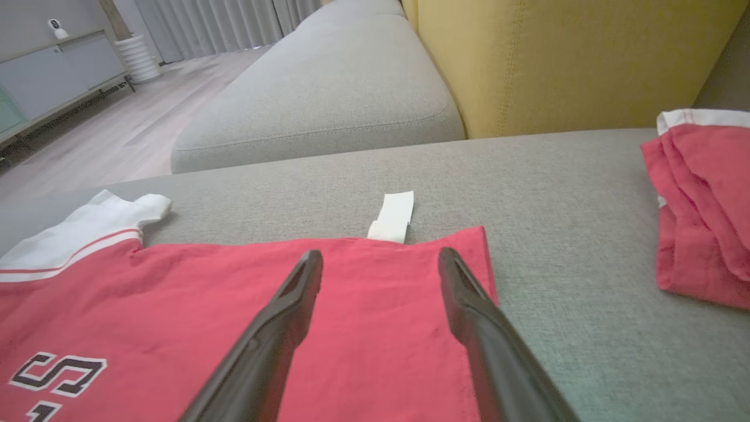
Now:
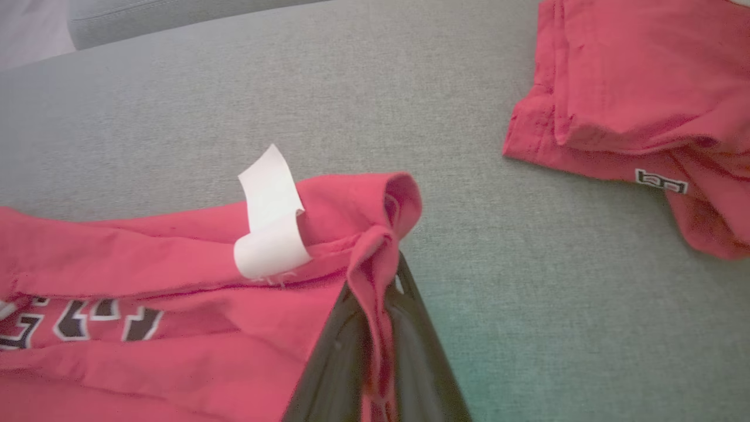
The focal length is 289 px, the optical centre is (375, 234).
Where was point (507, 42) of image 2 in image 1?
[607, 178]
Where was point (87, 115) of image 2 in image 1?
[189, 229]
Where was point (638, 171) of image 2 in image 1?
out of view
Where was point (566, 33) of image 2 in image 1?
[693, 170]
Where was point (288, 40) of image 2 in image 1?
[388, 174]
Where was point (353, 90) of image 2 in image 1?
[467, 218]
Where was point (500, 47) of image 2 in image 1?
[602, 182]
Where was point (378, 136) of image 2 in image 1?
[508, 265]
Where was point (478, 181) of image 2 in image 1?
[646, 320]
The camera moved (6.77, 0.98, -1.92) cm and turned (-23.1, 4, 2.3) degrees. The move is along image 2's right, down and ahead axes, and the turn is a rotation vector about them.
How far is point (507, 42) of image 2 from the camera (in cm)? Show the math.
Same point in image 1: (607, 178)
Lens distortion: small
Without the rotation = (607, 178) rotated by (23.1, -4, -2.3) degrees = (609, 35)
Shift in x = 609 − 507 = 102 px
Pixels from centre = 609 − 375 = 234 px
Depth = (focal length × move right − pixels from centre × move ahead) / shift = (289 × 6.77 − 234 × (-1.92)) / 102 = (1956.53 − (-449.28)) / 102 = 2405.81 / 102 = 23.6 cm
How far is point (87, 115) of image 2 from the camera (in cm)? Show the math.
Same point in image 1: (189, 229)
Lens distortion: too large to triangulate
Depth ≈ 23.6 cm
